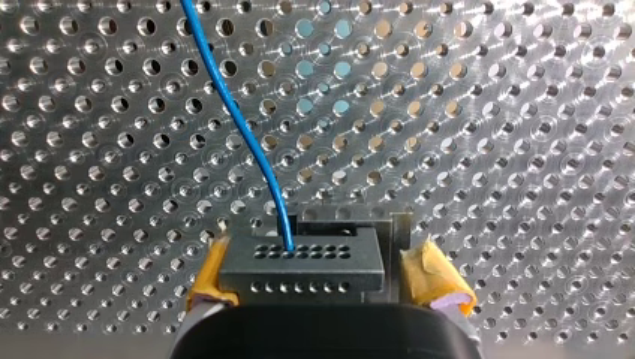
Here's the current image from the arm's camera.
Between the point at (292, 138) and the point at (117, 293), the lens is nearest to the point at (292, 138).
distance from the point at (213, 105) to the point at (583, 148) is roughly 21 cm
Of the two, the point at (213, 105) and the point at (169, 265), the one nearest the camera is the point at (213, 105).
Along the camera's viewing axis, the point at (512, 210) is 27 cm out.
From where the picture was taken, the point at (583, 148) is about 25 cm away.
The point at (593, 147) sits 25 cm from the camera.
